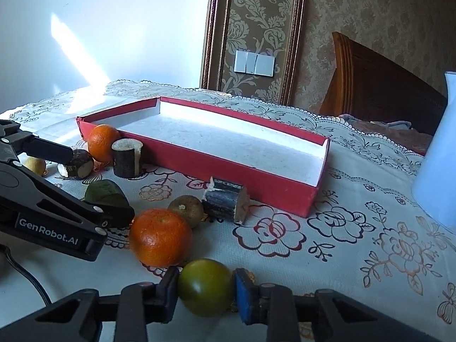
From this photo, how wide is the orange at pixel (160, 238)? 1.7 inches
Which is farther out, the round yellow-green fruit at pixel (206, 281) or the orange at pixel (160, 238)? the orange
